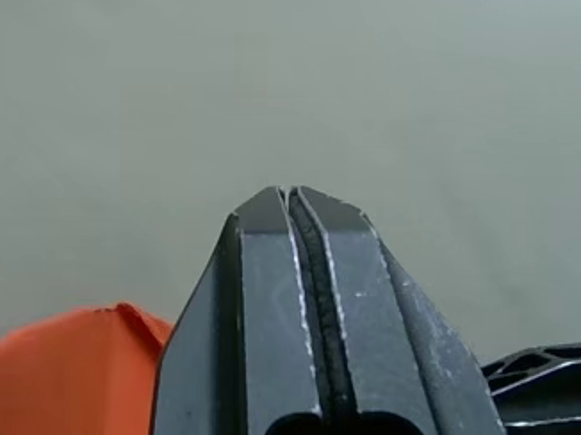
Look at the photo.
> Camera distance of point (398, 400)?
6.3 centimetres
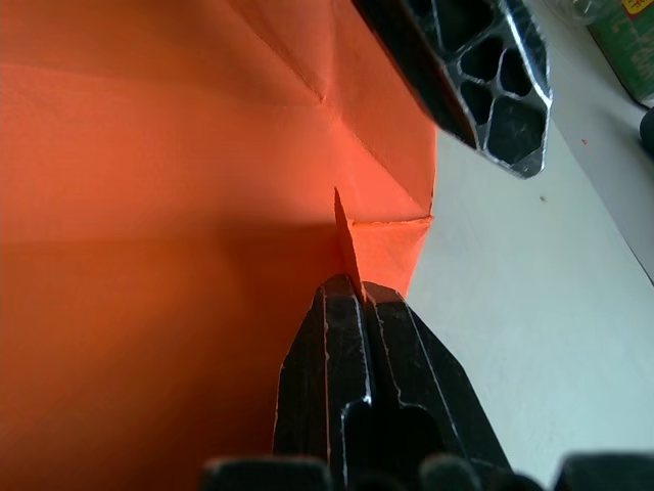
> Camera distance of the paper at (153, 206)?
10.1 centimetres
